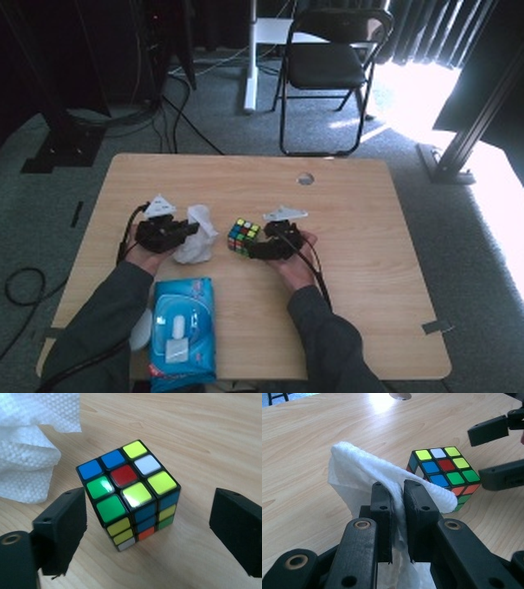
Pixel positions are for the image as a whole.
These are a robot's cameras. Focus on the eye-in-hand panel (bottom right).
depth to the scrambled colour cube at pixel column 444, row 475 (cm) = 18.8
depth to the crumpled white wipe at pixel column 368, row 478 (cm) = 10.7
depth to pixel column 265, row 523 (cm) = 18.5
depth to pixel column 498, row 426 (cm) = 21.6
